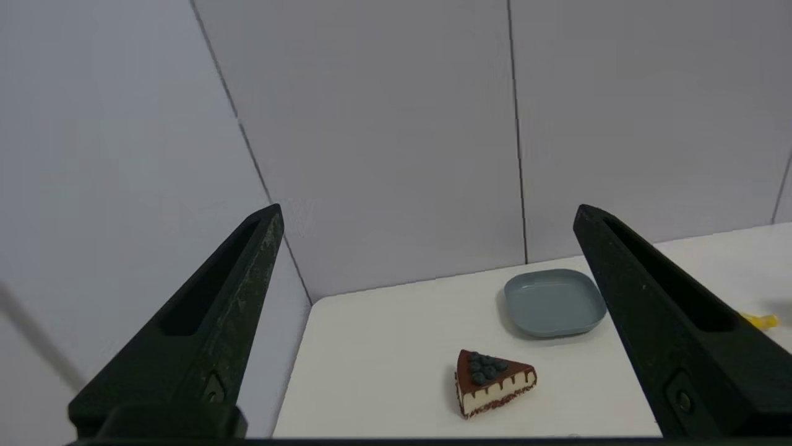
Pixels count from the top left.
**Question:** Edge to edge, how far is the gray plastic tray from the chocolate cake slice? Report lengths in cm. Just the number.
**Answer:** 8.8

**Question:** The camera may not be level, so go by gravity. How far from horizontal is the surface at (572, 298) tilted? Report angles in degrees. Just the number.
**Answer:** 8

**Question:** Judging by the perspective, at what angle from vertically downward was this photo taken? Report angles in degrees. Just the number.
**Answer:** 63

